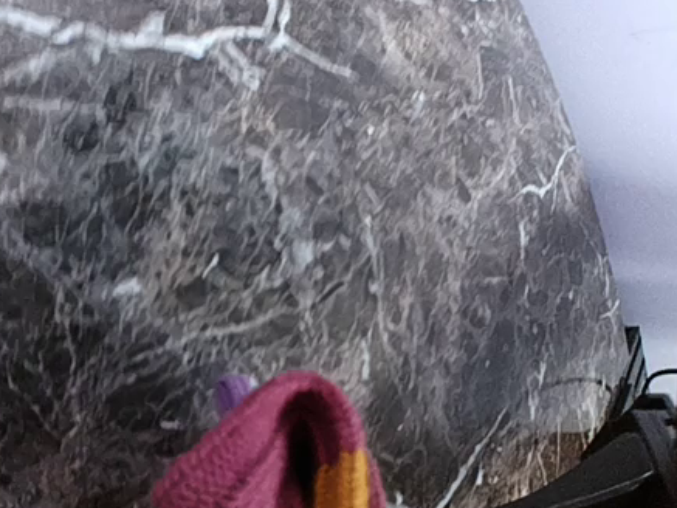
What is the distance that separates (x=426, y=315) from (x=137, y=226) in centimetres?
14.2

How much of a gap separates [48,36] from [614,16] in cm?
56.9

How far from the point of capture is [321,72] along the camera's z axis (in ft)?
0.725

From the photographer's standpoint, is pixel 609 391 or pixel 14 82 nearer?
pixel 14 82

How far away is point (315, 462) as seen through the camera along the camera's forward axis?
70 mm

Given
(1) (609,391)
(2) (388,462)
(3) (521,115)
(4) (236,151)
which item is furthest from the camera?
(1) (609,391)

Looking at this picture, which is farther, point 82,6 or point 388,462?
point 388,462

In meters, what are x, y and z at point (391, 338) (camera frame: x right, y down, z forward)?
(0.022, 0.035, 0.218)

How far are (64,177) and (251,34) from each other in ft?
0.329

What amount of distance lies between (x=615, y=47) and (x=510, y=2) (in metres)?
0.144

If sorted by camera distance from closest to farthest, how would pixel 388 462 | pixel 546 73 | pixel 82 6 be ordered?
pixel 82 6, pixel 388 462, pixel 546 73

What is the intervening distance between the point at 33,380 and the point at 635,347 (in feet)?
2.034

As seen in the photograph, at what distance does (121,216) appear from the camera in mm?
141

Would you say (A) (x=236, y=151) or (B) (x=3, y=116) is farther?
(A) (x=236, y=151)

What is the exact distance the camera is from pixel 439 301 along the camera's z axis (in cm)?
25.0

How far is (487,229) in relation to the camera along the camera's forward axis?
11.90 inches

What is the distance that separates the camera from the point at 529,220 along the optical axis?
356mm

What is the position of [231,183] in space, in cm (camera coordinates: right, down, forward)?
(-3.5, -2.4, 17.3)

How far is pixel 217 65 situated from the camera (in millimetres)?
179

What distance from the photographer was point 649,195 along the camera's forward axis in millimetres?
530

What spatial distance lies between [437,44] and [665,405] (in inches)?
9.47

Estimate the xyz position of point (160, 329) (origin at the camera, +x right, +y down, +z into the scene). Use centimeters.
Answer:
(-5.0, 2.1, 14.4)

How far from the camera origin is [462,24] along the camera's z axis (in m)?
0.353
